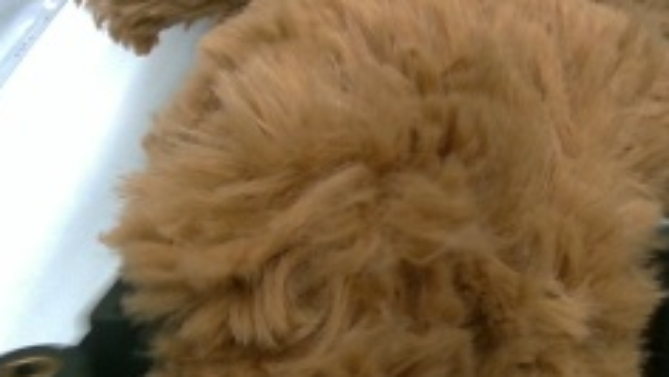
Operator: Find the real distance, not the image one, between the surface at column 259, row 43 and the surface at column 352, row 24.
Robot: Looks like 13 millimetres.
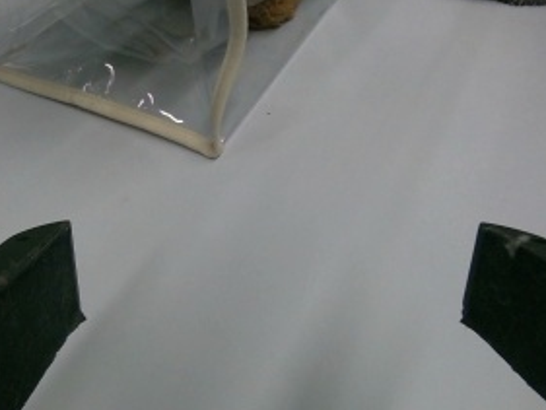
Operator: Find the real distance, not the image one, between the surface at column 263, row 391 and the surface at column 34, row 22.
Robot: Looks like 347 millimetres.
